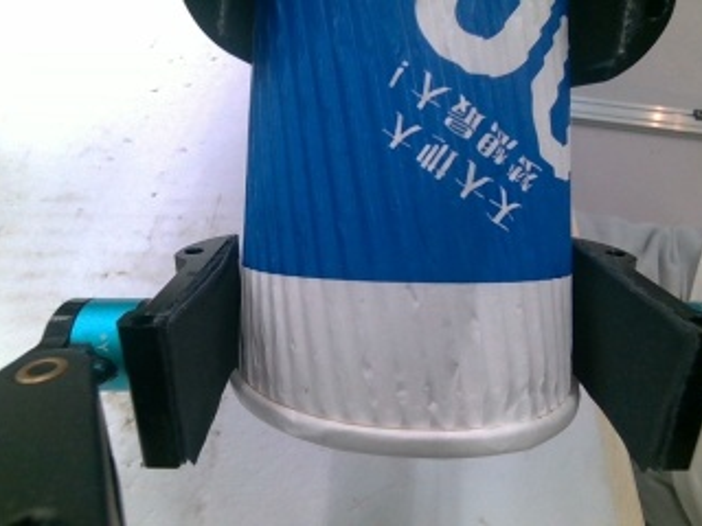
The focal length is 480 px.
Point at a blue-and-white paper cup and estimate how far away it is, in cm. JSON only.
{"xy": [409, 239], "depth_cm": 6.9}
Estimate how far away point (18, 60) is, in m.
0.295
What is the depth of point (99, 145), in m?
0.254
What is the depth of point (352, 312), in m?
0.071
